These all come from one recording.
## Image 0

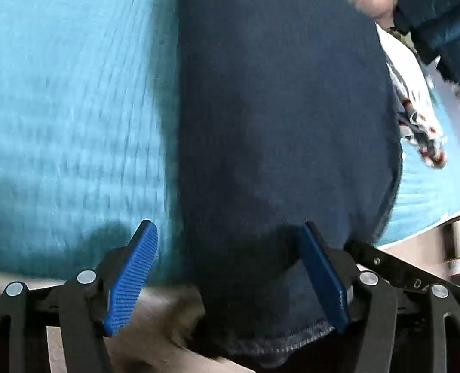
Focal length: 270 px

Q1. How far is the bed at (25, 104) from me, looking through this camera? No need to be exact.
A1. The camera is 138 mm from the bed at (25, 104).

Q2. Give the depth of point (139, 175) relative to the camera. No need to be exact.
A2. 165 mm.

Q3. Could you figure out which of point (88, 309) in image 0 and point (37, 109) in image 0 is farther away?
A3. Point (37, 109) in image 0, I'd say.

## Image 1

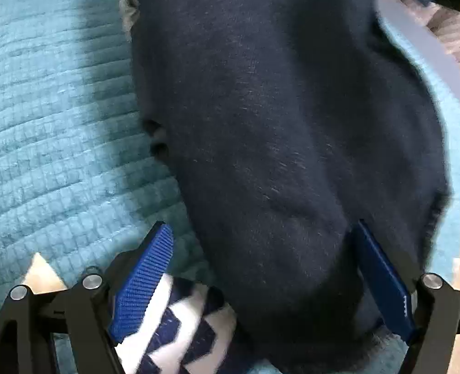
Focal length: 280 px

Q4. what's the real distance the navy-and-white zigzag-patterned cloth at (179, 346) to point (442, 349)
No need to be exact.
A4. Approximately 120 mm.

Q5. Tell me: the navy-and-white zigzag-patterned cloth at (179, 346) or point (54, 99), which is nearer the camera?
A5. Pretty sure it's the navy-and-white zigzag-patterned cloth at (179, 346).

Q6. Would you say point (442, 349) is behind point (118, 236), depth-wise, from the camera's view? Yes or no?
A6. no

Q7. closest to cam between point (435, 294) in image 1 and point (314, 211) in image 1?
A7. Looks like point (435, 294) in image 1.

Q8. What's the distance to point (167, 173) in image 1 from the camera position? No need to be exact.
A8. The camera is 167 mm from point (167, 173) in image 1.

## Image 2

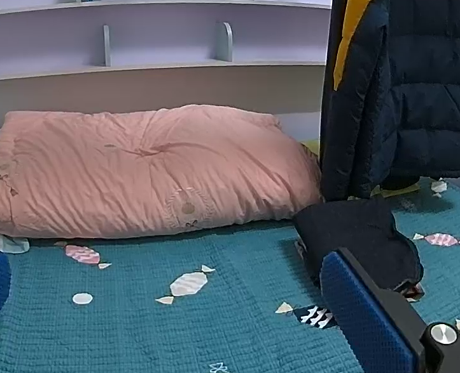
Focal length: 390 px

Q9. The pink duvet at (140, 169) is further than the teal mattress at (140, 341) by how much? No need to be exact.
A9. Just about 293 mm.

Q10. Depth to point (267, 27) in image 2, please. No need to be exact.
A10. 1446 mm or so.

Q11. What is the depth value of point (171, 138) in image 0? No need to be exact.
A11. It's 184 mm away.

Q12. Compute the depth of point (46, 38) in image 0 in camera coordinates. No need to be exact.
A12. Point (46, 38) in image 0 sits about 153 mm away.

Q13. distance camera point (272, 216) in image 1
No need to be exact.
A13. Approximately 108 mm.

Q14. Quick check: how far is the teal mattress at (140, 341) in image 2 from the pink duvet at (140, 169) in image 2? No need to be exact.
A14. ~450 mm

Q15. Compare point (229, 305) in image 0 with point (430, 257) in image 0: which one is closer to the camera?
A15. It's point (229, 305) in image 0.

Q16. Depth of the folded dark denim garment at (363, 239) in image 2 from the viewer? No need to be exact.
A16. Around 863 mm.

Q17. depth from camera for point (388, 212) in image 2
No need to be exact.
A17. About 936 mm from the camera.

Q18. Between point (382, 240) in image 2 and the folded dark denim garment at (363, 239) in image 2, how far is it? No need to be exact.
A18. About 50 mm.

